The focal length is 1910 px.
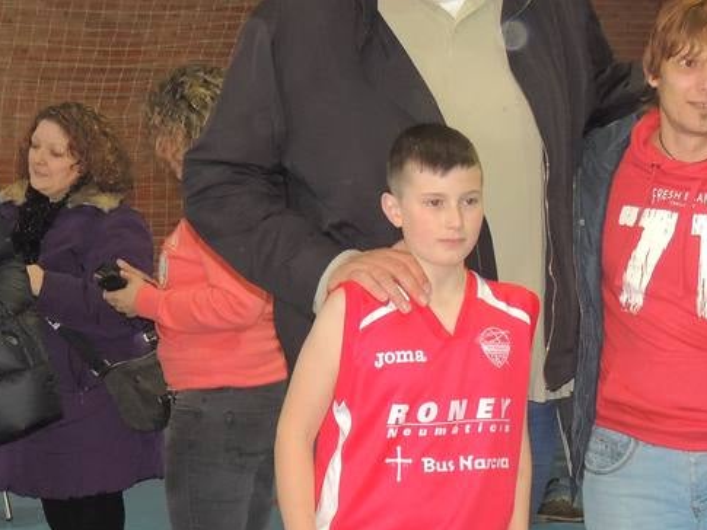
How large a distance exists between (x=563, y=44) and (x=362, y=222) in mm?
548

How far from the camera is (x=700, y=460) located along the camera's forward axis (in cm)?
365

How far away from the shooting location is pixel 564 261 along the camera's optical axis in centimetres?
378

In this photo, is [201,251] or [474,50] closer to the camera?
[474,50]

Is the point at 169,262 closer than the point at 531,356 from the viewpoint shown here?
No

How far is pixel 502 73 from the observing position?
3732 mm

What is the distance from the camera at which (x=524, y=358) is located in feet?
11.3

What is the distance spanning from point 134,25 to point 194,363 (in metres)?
10.1

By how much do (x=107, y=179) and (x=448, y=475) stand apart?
242cm

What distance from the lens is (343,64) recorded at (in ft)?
12.0

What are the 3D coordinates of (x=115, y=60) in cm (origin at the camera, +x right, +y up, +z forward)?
(-182, 157, 1468)

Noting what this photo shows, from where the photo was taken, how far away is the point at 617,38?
16205 millimetres

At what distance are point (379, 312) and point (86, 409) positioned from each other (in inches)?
91.4

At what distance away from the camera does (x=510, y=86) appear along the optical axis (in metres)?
3.73

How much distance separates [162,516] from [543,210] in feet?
17.1

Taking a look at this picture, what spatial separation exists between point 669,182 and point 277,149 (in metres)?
0.75

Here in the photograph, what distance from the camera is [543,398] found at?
149 inches

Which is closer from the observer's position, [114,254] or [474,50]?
[474,50]

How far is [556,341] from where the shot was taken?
3.81 meters

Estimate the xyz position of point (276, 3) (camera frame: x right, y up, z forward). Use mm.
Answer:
(-150, 504, 3727)

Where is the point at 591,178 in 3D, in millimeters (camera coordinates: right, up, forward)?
(463, 168, 3809)
